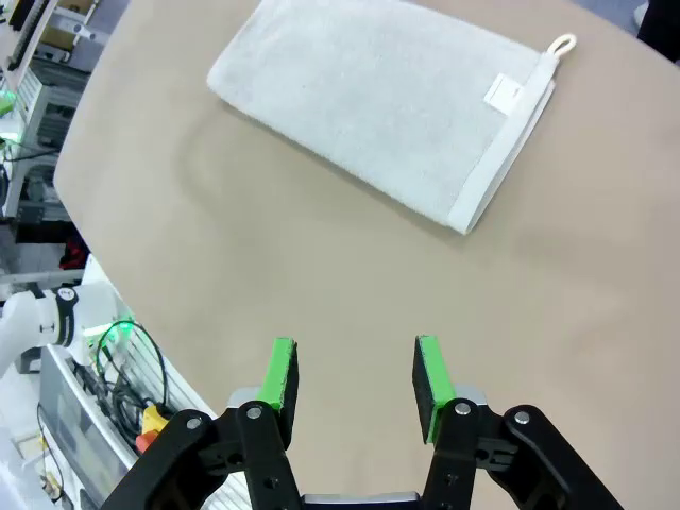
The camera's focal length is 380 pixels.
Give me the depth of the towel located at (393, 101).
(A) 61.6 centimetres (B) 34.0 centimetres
B
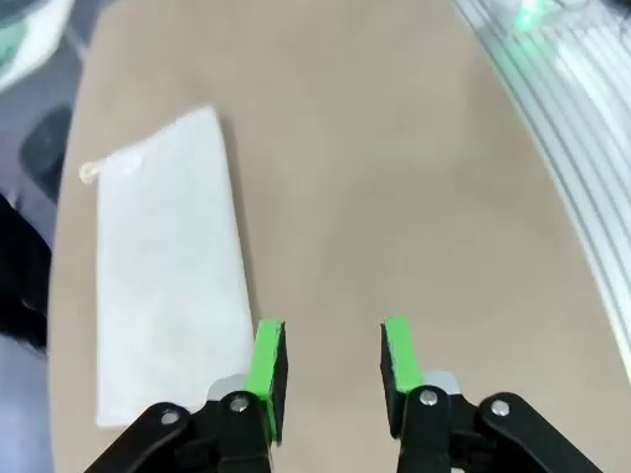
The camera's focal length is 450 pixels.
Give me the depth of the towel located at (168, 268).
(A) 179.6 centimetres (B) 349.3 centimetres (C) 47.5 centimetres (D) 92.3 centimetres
C
